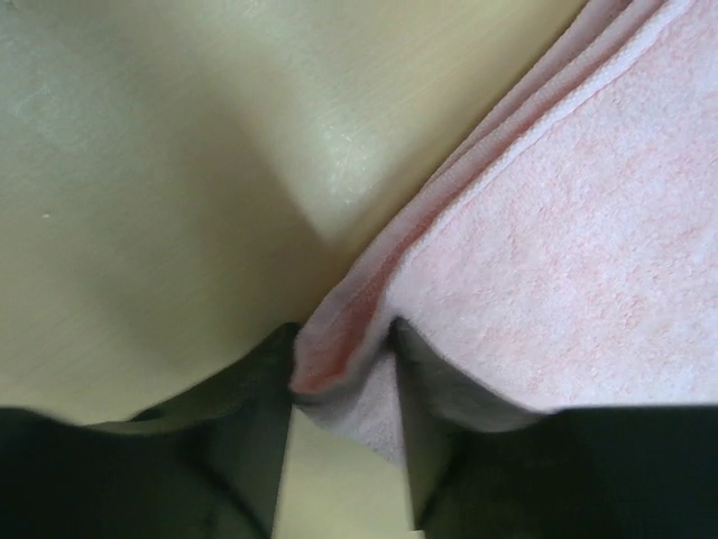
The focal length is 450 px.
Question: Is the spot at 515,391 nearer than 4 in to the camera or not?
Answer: nope

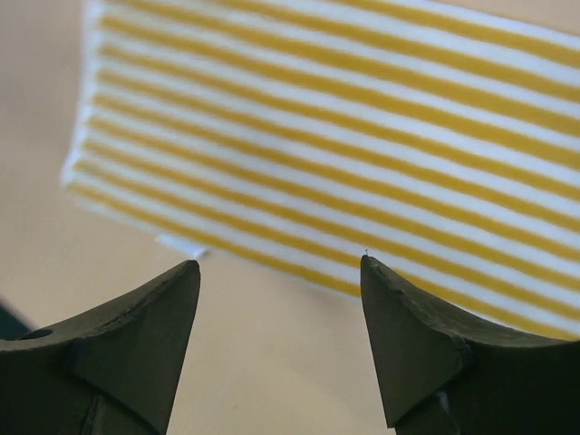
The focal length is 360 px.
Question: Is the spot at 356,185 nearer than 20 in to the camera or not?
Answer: yep

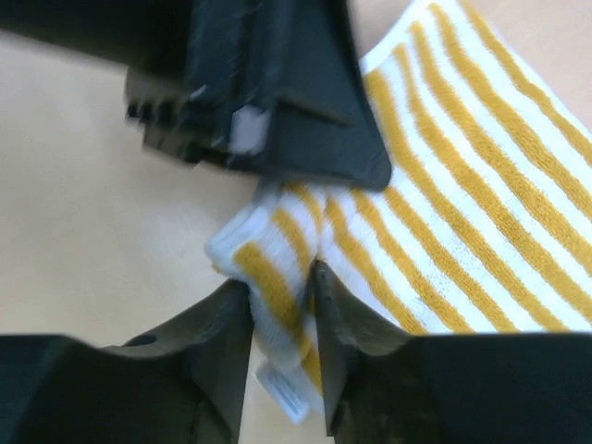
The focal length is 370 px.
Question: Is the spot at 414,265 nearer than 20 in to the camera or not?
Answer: yep

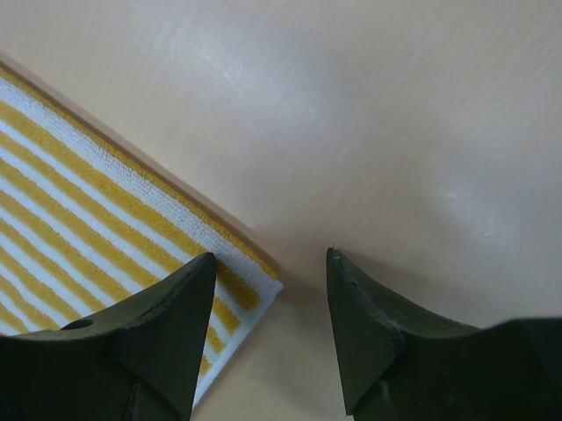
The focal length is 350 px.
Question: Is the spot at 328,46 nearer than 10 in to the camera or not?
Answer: yep

